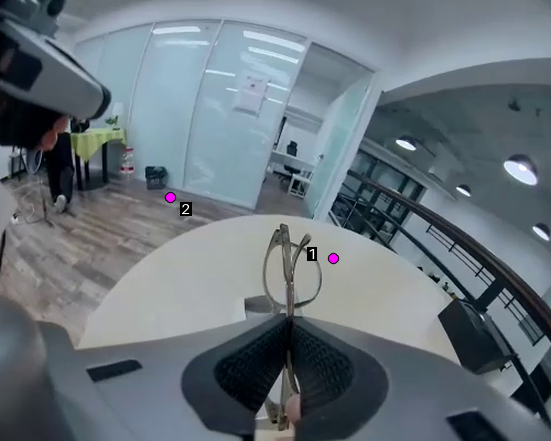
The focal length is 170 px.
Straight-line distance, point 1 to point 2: 8 feet.
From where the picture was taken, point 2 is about 7 feet away.
